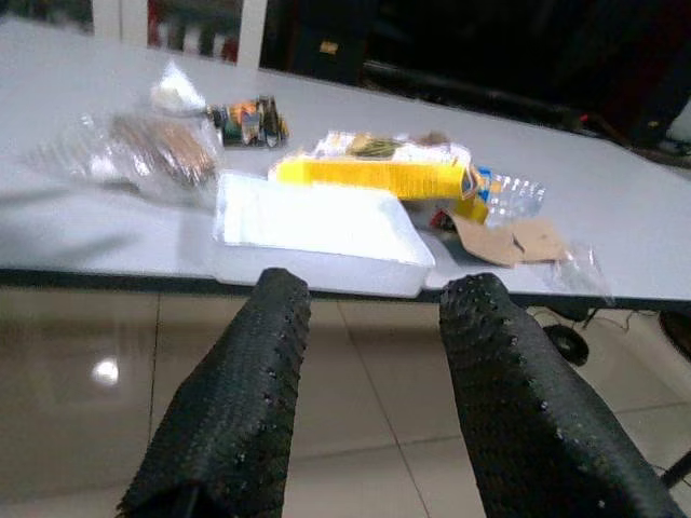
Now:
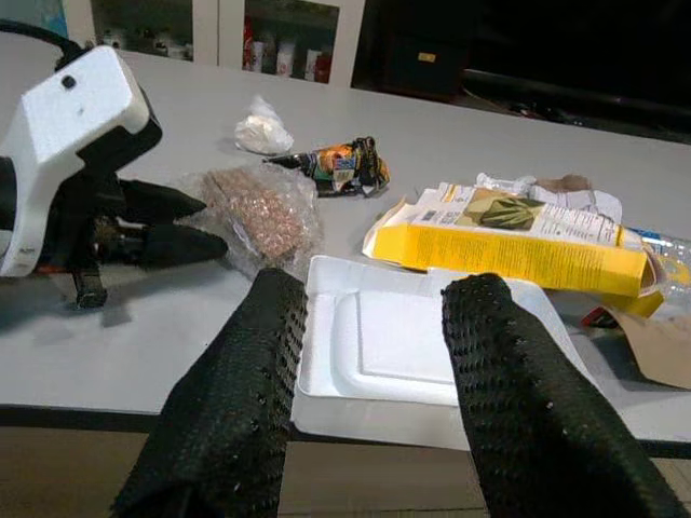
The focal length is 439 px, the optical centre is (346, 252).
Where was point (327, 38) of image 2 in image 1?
[233, 25]
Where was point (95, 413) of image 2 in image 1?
[60, 274]
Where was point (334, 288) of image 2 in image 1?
[243, 198]
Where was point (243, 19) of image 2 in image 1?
[146, 4]
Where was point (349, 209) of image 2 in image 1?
[256, 157]
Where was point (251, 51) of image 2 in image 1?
[156, 31]
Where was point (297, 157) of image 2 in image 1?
[209, 112]
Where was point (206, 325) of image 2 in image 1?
[142, 225]
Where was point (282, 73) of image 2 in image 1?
[189, 53]
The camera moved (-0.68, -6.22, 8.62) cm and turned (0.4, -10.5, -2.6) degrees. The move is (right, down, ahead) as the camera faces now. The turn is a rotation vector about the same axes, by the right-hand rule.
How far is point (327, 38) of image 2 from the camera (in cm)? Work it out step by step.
In image 1: (233, 25)
Lens distortion: small
With the camera's turn undone = (233, 25) rotated by (-0.4, 10.5, 2.6) degrees = (326, 32)
Shift in y = 32 − 38 = -6 px, too small to triangulate
Depth by eye ≈ 111.5 cm
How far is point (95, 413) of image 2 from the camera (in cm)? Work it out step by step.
In image 1: (60, 274)
Lens distortion: small
With the camera's turn undone = (60, 274) rotated by (-0.4, 10.5, 2.6) degrees = (163, 265)
Shift in y = 265 − 413 = -148 px
Pixels from centre = 265 − 252 = 13 px
Depth = (focal length × move down − pixels from centre × move ahead) ÷ shift = (439 × (-6.22) − 13 × 8.62) ÷ (-148) = (-2730.58 − 112.06) ÷ (-148) = -2842.64 ÷ (-148) = 19.2 cm
